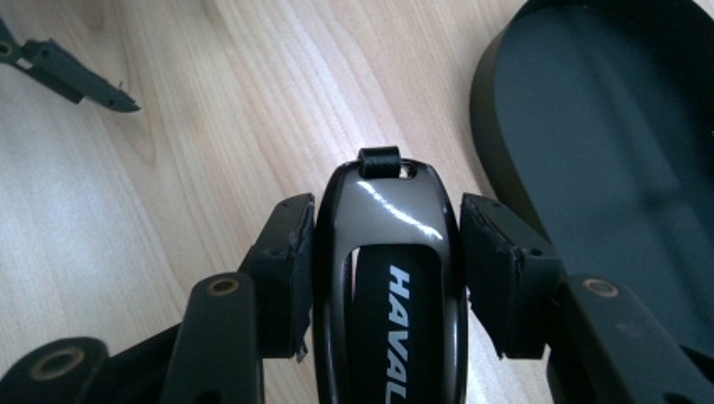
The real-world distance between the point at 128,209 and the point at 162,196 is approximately 1.7 cm.
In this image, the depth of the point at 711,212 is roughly 22.7 cm.
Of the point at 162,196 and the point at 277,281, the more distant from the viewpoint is the point at 162,196.
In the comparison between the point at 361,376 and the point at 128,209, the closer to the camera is the point at 361,376.
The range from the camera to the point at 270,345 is 7.0 cm.
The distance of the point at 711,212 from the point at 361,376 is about 26.2 cm.
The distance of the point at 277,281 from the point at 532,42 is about 23.0 cm.
